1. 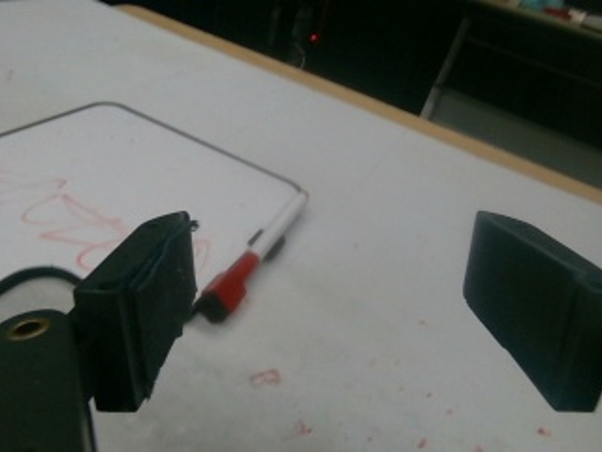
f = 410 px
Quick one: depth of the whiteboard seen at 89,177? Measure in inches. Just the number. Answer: 10.6
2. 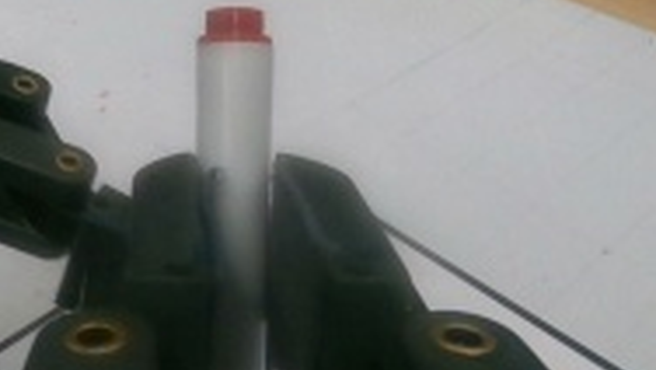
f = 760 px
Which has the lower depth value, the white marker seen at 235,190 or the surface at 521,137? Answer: white marker seen at 235,190
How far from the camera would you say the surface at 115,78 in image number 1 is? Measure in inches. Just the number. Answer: 15.8
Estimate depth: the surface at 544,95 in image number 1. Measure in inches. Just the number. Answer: 57.3
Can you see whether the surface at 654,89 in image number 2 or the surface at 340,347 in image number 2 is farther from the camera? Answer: surface at 654,89 in image number 2
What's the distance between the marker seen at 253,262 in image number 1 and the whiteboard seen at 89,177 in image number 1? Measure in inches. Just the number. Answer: 5.1
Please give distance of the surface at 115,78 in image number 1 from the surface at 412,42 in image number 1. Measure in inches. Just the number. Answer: 58.0
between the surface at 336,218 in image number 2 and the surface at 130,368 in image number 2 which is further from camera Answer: surface at 336,218 in image number 2
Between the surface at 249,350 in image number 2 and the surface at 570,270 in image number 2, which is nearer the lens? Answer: surface at 249,350 in image number 2
